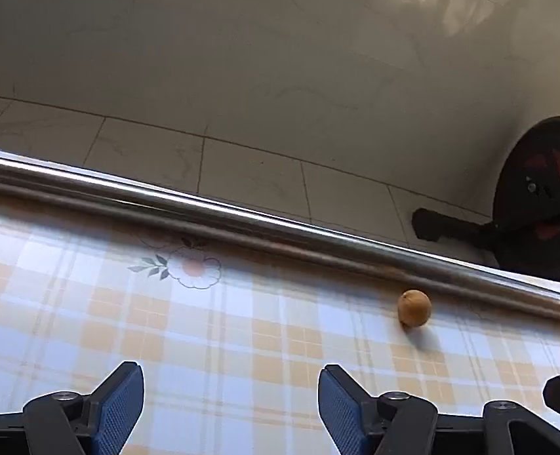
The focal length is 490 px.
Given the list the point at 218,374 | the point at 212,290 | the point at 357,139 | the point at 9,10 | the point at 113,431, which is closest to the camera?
the point at 113,431

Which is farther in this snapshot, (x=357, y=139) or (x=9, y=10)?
(x=357, y=139)

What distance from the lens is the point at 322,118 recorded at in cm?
140.1

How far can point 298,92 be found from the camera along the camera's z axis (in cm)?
134.6

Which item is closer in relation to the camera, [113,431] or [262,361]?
[113,431]

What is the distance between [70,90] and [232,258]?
115.7cm

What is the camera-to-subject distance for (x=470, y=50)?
50.10 inches

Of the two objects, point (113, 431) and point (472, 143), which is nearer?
point (113, 431)

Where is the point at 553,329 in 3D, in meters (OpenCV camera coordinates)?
(0.279, 0.097, 0.434)

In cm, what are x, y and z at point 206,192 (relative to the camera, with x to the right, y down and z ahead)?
(-18.4, -8.9, 123.2)

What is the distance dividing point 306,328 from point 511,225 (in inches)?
46.19

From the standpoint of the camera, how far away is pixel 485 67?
130.8 centimetres

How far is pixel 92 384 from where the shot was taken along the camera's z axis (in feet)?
0.806

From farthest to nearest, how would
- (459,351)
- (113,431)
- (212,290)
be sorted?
1. (459,351)
2. (212,290)
3. (113,431)

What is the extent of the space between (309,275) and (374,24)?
3.462 ft

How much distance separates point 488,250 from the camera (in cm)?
143.8

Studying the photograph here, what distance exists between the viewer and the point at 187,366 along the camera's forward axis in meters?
0.277

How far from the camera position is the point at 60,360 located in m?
0.249

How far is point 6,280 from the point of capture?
27.3 cm

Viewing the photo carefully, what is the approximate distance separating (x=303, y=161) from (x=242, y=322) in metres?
1.203

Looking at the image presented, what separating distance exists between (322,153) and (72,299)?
4.102ft

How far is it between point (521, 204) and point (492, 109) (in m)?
0.319

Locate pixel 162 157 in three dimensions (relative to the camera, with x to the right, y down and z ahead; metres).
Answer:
(-0.312, -0.192, 1.287)
